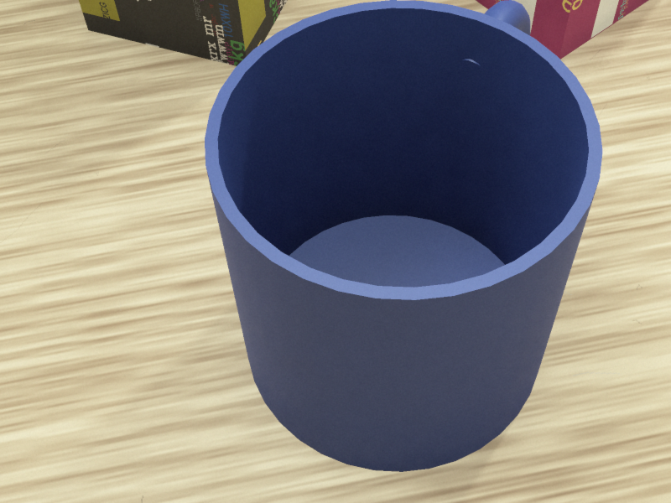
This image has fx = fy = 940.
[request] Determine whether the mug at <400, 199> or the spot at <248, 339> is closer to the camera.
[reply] the spot at <248, 339>
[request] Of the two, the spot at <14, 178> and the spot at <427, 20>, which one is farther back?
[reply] the spot at <14, 178>
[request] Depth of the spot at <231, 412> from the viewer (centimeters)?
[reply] ~27.4 cm
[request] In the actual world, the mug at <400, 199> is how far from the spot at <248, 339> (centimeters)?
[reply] ~7.7 cm
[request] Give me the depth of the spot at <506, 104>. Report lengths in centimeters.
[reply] ~24.8 cm
